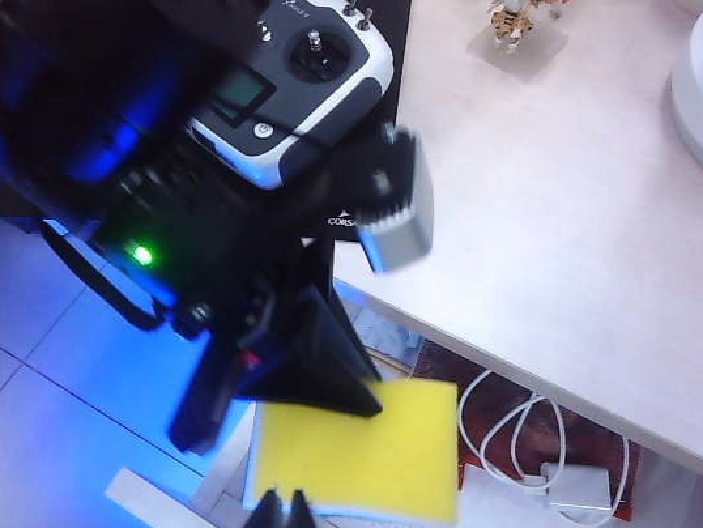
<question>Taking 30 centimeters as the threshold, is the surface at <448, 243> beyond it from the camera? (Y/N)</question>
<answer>Y</answer>
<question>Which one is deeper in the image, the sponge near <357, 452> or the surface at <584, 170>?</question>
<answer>surface at <584, 170></answer>
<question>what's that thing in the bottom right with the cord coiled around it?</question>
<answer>a white charger or power adapter</answer>
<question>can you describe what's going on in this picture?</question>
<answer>a black robot arm with a small green light reaches down beside a pale desk, near a flat yellow piece that looks like a sponge. a white and dark grey remote controller sits at the top, and a white cable and charger lie in what looks like an open drawer below the desk. blue light is glowing on the tiled floor at the left.</answer>
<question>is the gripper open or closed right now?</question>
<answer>it's hard to tell for sure, since the dark jaws are blurry and only partly clear.</answer>
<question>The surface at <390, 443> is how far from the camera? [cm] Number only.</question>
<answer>29.6</answer>
